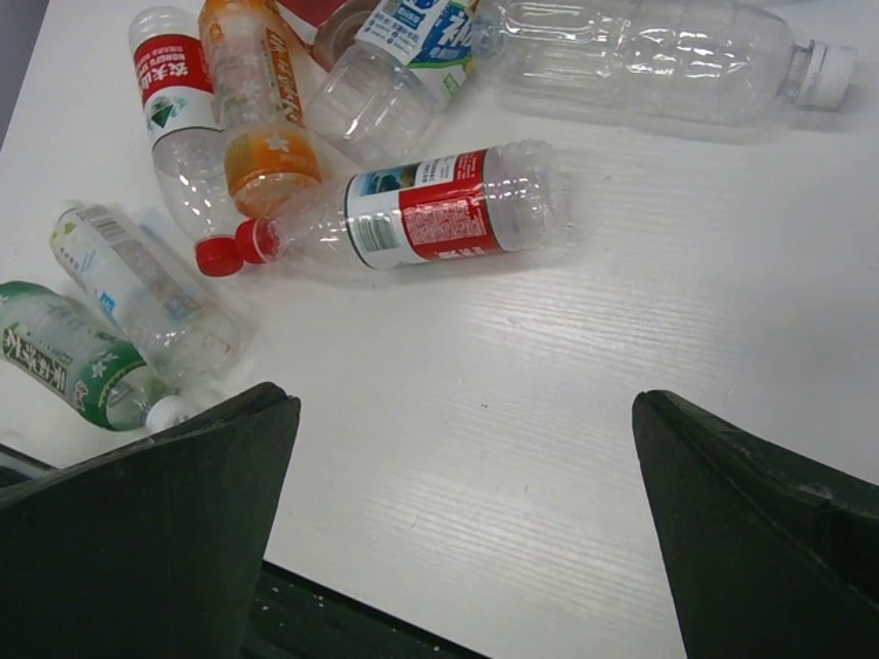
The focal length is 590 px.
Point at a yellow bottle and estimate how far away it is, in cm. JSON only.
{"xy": [272, 165], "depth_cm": 39.6}
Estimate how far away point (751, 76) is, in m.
0.325
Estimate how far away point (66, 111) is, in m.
0.571
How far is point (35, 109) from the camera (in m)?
0.590
